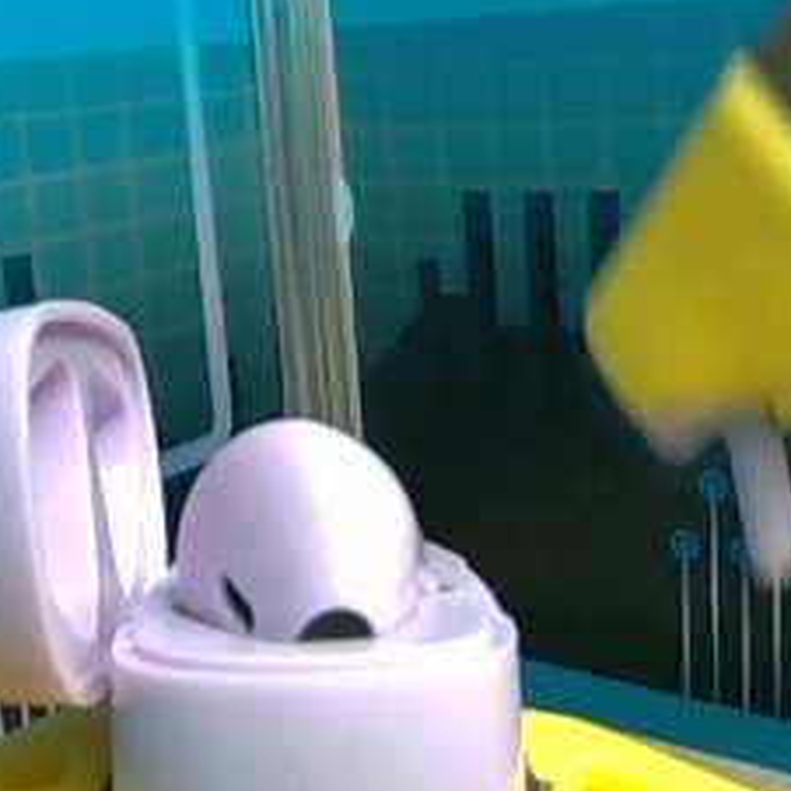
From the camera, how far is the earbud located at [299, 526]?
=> 0.069 metres.
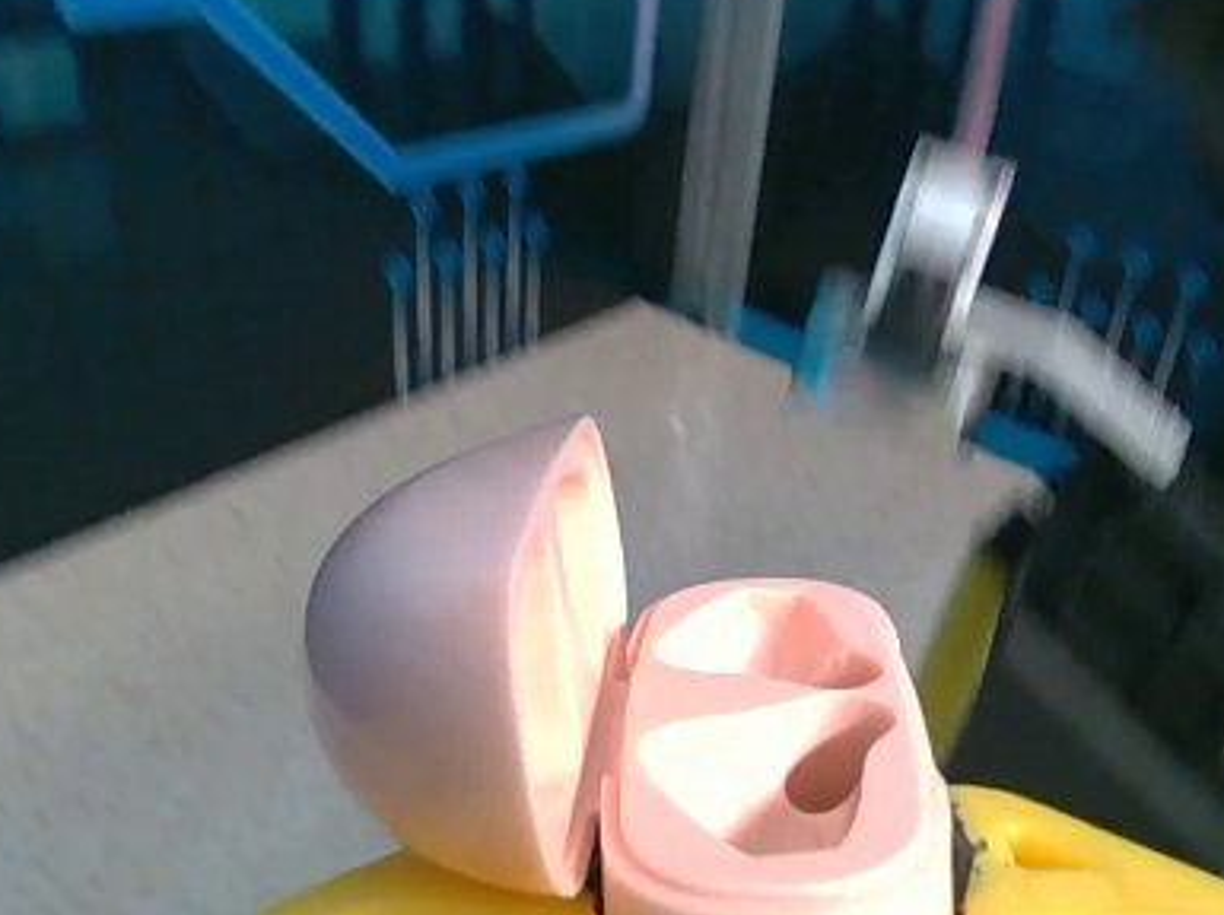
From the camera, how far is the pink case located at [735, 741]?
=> 0.079 metres.
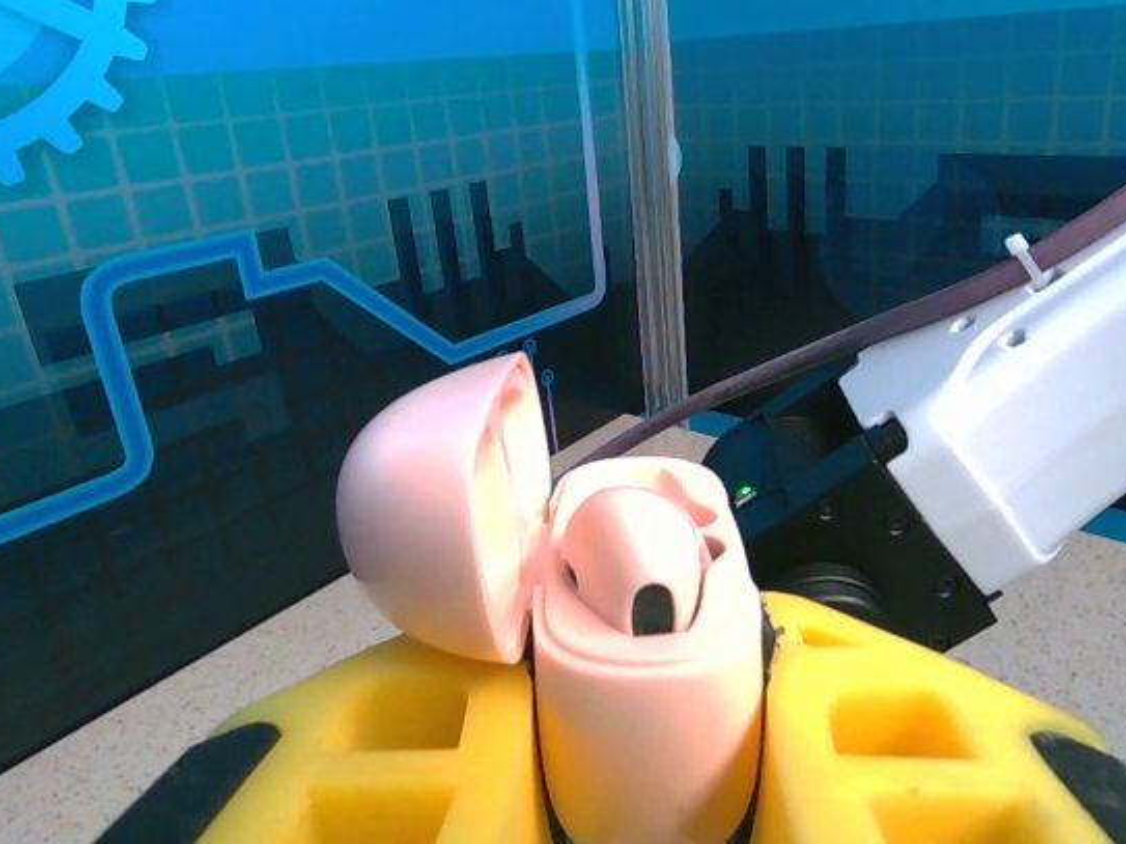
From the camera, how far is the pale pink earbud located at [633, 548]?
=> 0.069 metres.
